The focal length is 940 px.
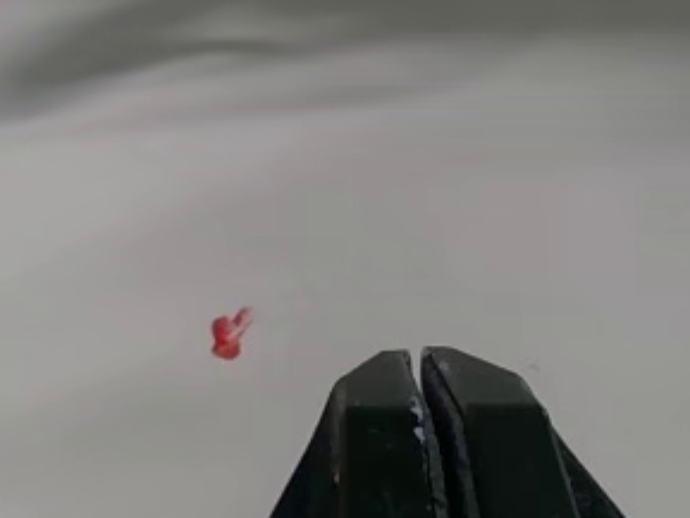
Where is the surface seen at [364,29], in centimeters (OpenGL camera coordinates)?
(0.5, 6.5, -26.9)

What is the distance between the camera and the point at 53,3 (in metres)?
0.33

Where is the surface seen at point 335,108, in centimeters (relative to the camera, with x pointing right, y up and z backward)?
(-0.3, 4.0, -25.1)

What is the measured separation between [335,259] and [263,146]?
0.05 meters

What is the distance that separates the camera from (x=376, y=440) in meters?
0.07

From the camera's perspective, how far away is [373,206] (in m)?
0.22

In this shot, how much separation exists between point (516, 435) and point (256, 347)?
0.14 metres

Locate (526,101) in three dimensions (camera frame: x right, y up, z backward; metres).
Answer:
(0.044, 0.038, -0.232)

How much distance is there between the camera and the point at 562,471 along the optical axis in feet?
0.23

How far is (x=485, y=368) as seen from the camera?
0.280 feet

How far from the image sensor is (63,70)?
30.5 cm

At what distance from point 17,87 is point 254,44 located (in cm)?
8.5

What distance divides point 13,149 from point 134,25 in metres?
0.06

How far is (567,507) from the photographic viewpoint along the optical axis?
67 millimetres

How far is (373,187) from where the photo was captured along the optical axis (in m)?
0.23

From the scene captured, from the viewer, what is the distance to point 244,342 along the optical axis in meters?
0.21

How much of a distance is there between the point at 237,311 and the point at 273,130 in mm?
60

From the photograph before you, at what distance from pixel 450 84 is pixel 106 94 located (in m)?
0.11
